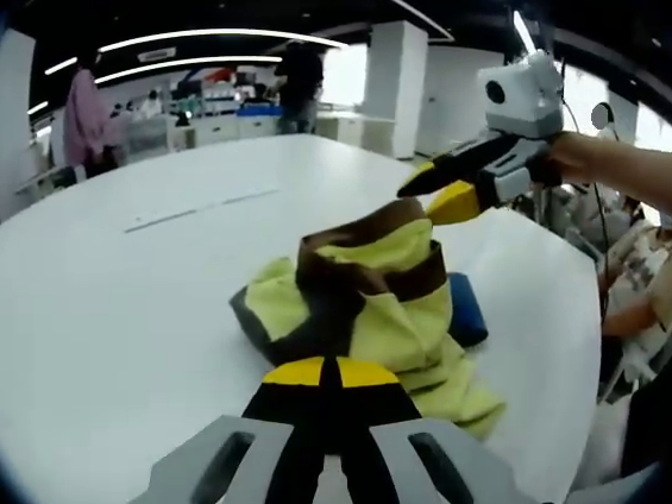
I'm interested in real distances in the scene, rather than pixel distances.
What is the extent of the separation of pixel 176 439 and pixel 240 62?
6.57m

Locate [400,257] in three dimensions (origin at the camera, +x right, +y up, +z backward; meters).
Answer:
(0.031, -0.003, -0.120)

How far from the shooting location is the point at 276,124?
7.149 feet

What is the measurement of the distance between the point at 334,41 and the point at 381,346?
6118mm

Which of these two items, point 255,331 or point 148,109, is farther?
point 148,109

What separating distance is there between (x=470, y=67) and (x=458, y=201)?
5042 millimetres

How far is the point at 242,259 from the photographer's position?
0.27 meters

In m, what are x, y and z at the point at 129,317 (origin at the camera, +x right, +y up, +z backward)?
(-0.196, -0.064, -0.173)

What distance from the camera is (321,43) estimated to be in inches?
165.78

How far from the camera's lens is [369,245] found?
12.7cm

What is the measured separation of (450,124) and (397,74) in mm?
1395

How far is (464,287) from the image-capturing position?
232mm

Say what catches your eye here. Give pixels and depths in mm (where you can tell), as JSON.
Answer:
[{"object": "white pillar", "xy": [395, 84], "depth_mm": 3415}, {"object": "white table", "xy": [93, 316]}]

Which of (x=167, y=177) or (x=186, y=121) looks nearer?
(x=167, y=177)

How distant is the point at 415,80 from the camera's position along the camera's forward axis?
11.431 ft

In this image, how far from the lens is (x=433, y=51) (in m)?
3.48

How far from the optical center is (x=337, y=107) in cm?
440.3

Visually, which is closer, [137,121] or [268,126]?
[137,121]
